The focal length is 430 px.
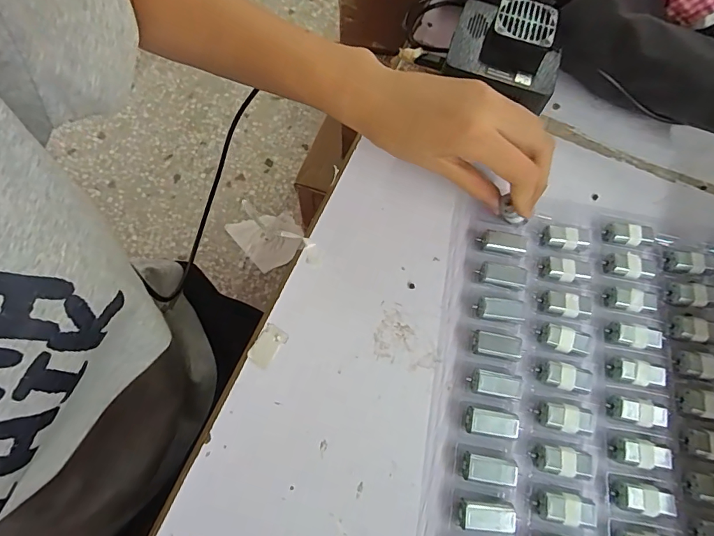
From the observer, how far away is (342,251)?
29.3 centimetres

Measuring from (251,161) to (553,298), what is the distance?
40.84 inches

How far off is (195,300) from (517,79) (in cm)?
37.5

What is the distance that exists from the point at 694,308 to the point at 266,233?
0.95 meters

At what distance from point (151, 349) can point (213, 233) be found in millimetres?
828

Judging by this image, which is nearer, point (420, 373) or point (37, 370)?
point (37, 370)

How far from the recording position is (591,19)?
1.002 feet

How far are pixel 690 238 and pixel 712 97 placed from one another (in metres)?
0.10

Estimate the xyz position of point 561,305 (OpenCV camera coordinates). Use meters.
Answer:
(0.131, 0.024, 0.275)

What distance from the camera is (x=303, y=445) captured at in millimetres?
247

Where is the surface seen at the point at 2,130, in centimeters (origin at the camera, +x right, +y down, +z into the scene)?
(-14.8, -5.7, 17.9)

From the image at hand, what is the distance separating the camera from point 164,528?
228 mm

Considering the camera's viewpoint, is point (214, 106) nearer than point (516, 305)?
No

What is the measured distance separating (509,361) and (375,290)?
9.5cm

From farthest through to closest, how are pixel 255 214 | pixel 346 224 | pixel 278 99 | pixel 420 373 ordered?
1. pixel 278 99
2. pixel 255 214
3. pixel 346 224
4. pixel 420 373

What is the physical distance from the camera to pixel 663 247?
29.4 centimetres

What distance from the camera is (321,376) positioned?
26.2 centimetres

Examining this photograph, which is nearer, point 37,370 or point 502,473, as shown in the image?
point 37,370

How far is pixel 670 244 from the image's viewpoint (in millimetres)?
294

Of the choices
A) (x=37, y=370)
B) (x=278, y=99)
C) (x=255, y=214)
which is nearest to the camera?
(x=37, y=370)

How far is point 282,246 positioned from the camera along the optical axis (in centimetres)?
109.4

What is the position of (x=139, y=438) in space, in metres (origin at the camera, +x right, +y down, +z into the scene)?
(-0.184, 0.143, 0.361)

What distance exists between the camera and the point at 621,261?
28.7cm
